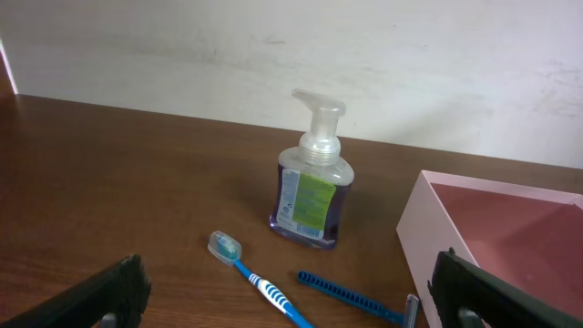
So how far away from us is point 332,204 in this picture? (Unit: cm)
Somewhere near 30.6 cm.
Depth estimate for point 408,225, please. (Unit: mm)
353 mm or so.
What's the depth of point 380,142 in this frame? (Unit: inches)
25.0 in, roughly.
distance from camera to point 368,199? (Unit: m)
Around 0.441 m.
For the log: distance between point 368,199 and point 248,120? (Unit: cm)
31.3 cm
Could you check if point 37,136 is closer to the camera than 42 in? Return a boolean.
True
